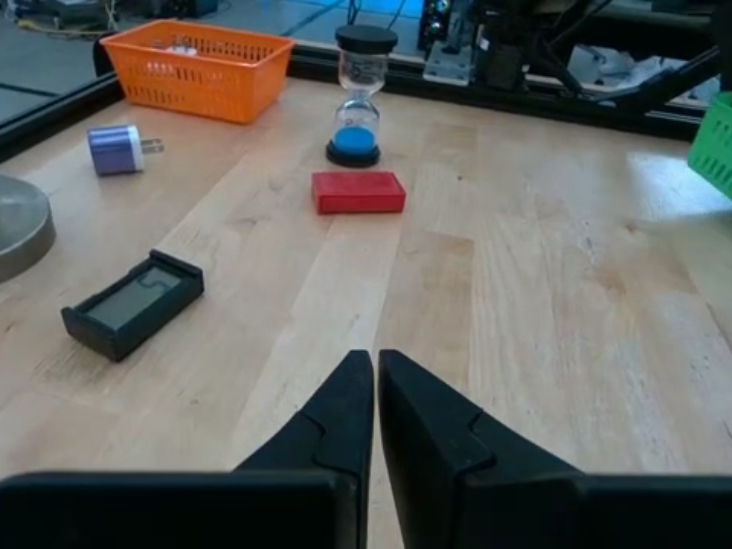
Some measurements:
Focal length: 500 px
Which of these is closer to the viewer: the spot at (212, 327) or the spot at (500, 64)?
Answer: the spot at (212, 327)
What distance separates the spot at (34, 99) from the camera?
Answer: 93.1 in
Depth-wise, which is further back, the spot at (641, 116) or the spot at (205, 237)?
Answer: the spot at (641, 116)
Would you say the spot at (51, 220) sits under 30 in away from the camera? Yes or no?
Answer: yes
Find the depth of the spot at (118, 121).
Answer: 16.7 in
What's the straight distance from the spot at (641, 116) over to the spot at (212, 327)?
Answer: 20.1 in
Find the distance between the spot at (205, 237) and the spot at (118, 121).
Answer: 8.1 in
How far off is the spot at (34, 99) from the spot at (51, 220)?
Answer: 106.5 in
